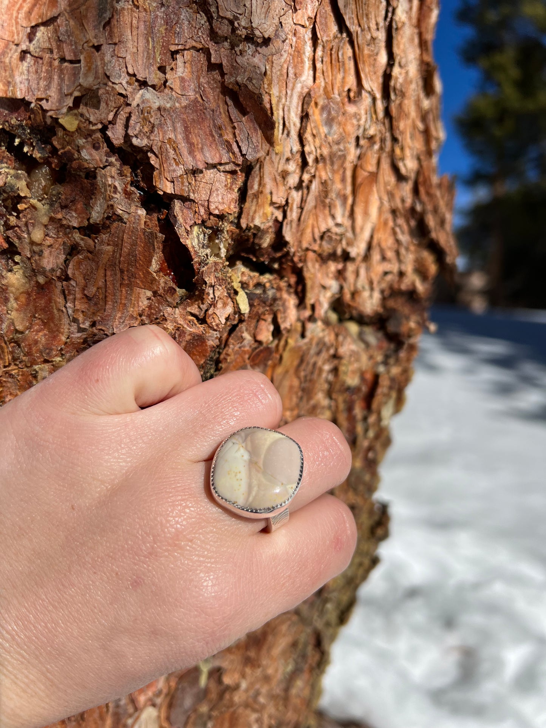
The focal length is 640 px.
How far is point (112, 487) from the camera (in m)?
0.145
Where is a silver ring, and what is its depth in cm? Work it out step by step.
Location: (257, 474)
Endpoints: (250, 427), (268, 532)
Size in pixels = √((268 - 250)² + (532 - 427)²) = 107 px
True size ≈ 2.4 cm
Depth = focal length × true size / size in pixels = 640 × 2.4 / 107 = 14.4 cm
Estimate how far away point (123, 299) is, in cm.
16.1
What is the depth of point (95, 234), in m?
0.157
